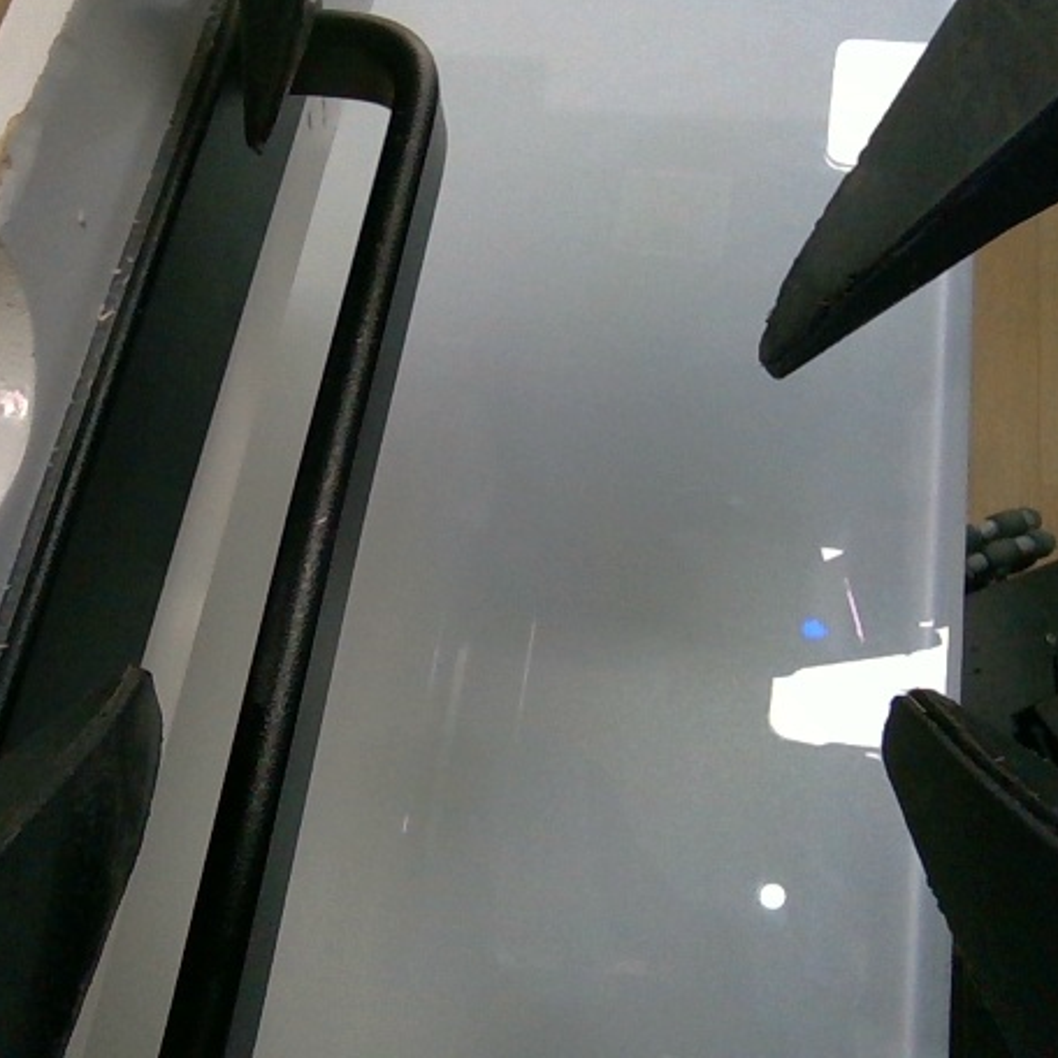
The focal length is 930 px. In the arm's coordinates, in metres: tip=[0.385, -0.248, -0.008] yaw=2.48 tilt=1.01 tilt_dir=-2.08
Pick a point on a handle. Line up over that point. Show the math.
Handle: at (319, 571)
Spot straight below the gripper: (596, 873)
Gap right in the picture ≈ -0.021 m
Gap up in the picture ≈ 0.016 m
Picture right, in the arm's axes = (cos(yaw), sin(yaw)) = (cos(2.48), sin(2.48)) = (-0.789, 0.614)
Picture up, in the arm's axes = (-sin(yaw), cos(yaw)) = (-0.614, -0.789)
Move = gap right × picture right + gap up × picture up = -0.021 × (-0.789, 0.614) + 0.016 × (-0.614, -0.789) = (0.007, -0.026) m
Target = tip + move = (0.385, -0.248) + (0.007, -0.026) = (0.392, -0.274) m
Distance to move = √(0.007² + (-0.026)²) = 0.027 m
Already lined up (within 0.02 m)? 0.027 ≥ 0.02, so no
